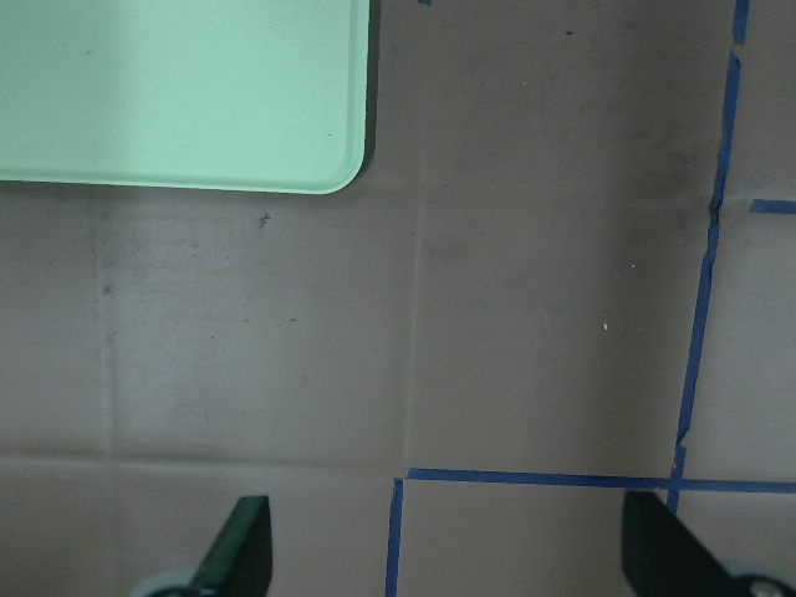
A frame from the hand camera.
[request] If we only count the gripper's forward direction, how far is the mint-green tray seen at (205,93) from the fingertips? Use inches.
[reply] Around 11.4 in to go.
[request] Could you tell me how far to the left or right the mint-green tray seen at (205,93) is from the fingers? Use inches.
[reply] That's 6.3 in to the left.
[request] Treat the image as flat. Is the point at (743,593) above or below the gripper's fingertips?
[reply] The point at (743,593) appears below the gripper's fingertips in the image.
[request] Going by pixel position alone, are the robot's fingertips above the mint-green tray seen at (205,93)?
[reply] No.
